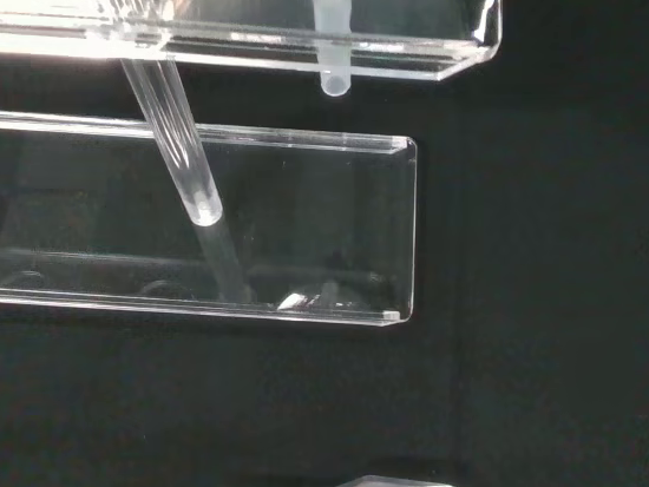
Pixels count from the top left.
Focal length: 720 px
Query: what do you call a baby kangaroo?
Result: a baby kangaroo is called a joey.
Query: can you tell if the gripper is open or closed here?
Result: no, i can't clearly make out the gripper's jaws in this photo, so i can't tell.
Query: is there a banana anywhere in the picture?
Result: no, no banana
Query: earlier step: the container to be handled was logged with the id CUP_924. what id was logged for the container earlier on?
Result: the container was logged as CUP_924.
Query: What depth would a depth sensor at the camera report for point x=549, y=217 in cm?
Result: It's 34.9 cm away.
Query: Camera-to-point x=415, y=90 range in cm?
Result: Maybe 37.7 cm.
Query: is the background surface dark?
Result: yes, it's very dark
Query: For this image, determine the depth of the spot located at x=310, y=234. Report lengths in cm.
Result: Close to 34.4 cm.
